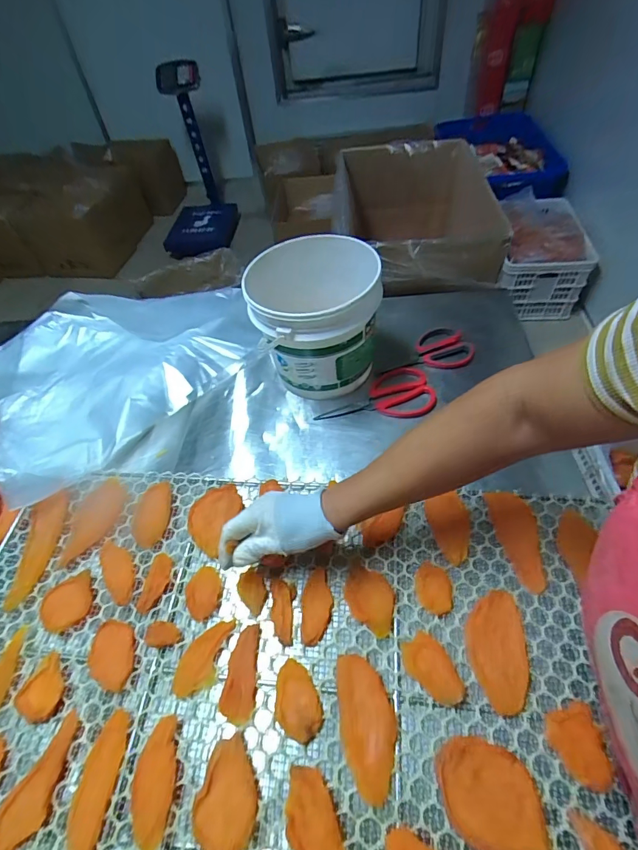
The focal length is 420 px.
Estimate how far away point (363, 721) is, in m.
0.399
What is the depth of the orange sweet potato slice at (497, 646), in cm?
43.8
